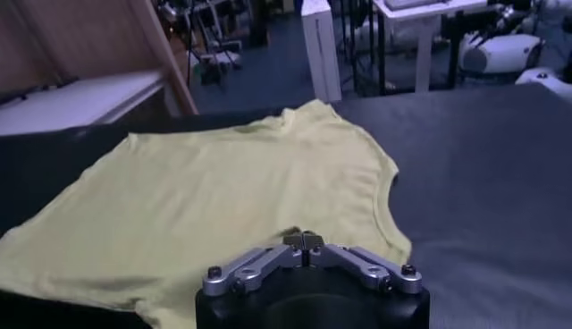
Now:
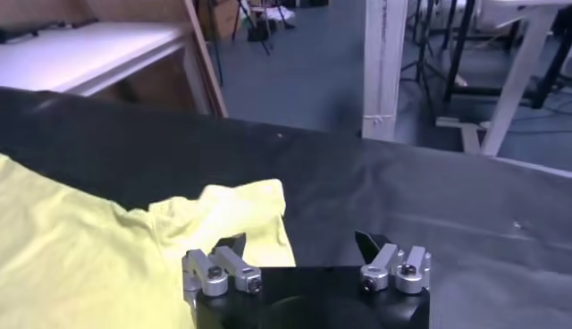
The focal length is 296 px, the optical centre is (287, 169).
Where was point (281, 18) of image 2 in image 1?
[229, 60]
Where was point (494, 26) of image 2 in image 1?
[407, 41]
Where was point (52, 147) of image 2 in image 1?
[109, 150]
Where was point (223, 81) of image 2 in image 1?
hidden
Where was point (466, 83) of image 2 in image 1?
[394, 86]
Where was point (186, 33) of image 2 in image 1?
[164, 75]
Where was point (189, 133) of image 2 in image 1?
[208, 123]
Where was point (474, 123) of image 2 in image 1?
hidden
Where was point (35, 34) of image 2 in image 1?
[23, 97]
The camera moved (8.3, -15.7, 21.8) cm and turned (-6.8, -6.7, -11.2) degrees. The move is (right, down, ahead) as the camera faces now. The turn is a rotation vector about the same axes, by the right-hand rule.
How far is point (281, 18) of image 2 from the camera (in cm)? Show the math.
In image 1: (229, 60)
Lens distortion: small
With the camera's turn undone = (229, 60) rotated by (6.8, 6.7, 11.2) degrees = (289, 13)
Shift in x = 289 - 281 = 8 px, too small to triangulate
Estimated depth: about 373.9 cm
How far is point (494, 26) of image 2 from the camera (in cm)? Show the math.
In image 1: (407, 41)
Lens distortion: small
With the camera's turn undone = (407, 41) rotated by (6.8, 6.7, 11.2) degrees = (488, 20)
Shift in x = 488 - 494 = -6 px, too small to triangulate
Estimated depth: about 262.5 cm
